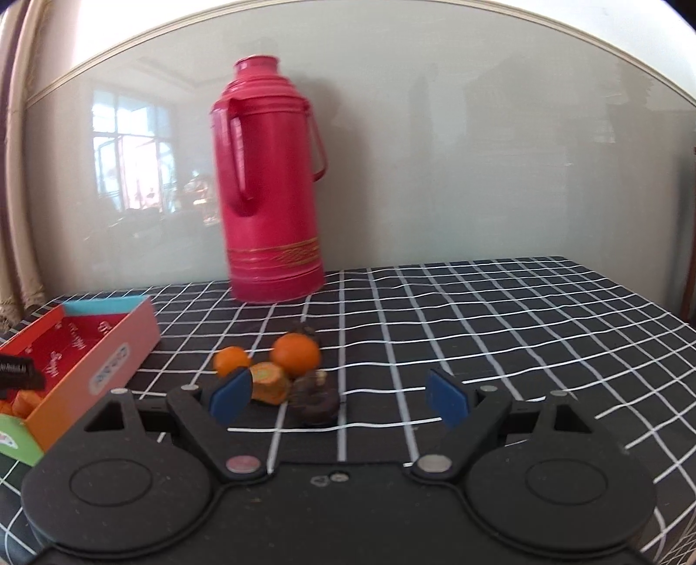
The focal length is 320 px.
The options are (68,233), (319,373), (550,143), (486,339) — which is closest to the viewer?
(319,373)

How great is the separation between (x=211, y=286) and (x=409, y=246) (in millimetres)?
348

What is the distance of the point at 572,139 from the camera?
479 millimetres

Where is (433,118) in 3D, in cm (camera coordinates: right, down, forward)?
(16.2, -30.5, 48.1)

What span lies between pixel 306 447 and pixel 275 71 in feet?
1.487

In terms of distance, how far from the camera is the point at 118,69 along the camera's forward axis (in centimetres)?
42.1

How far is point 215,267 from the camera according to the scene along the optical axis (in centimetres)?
56.3

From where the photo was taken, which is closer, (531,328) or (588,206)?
(531,328)

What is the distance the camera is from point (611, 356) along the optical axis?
22.8 centimetres

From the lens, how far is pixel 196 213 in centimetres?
53.1

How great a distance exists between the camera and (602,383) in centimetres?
20.0

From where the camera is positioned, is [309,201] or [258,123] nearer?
[258,123]

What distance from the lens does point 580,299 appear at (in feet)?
1.165

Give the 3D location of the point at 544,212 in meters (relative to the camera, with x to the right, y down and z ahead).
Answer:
(0.403, -0.164, 0.532)

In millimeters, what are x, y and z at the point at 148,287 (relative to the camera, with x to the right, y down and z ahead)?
(-367, -15, 540)

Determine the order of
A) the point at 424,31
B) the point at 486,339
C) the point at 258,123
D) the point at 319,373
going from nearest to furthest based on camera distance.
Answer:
the point at 319,373 → the point at 486,339 → the point at 258,123 → the point at 424,31

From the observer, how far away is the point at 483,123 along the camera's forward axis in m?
0.481

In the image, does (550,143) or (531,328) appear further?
(550,143)

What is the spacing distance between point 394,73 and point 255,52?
24.8 cm

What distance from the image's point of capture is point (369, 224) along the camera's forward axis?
541 millimetres

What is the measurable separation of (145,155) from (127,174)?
2.23 inches

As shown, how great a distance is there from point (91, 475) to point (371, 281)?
45.6 cm

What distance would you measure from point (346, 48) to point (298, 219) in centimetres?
33.1
